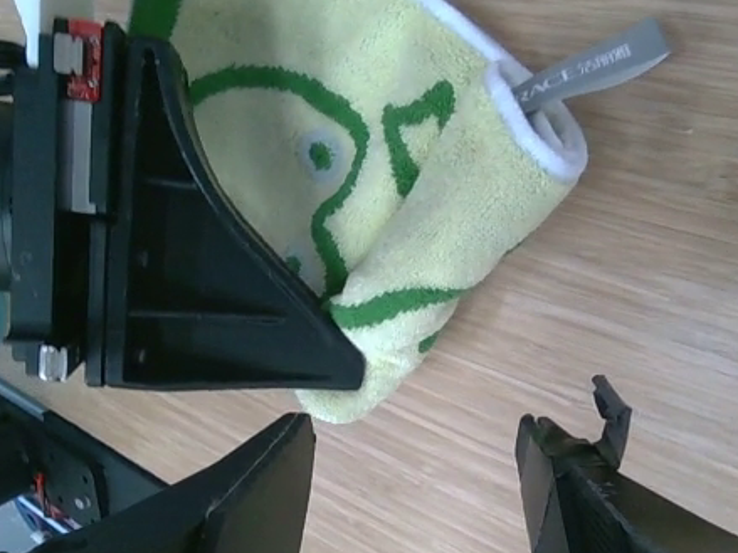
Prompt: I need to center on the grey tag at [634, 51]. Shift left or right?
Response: Right, as far as I can tell.

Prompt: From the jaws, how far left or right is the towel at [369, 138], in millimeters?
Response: From here, 18 mm left.

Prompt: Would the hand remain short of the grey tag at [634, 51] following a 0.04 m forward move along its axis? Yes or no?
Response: Yes.

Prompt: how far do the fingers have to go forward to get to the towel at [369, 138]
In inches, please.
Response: 5.0 in or so.

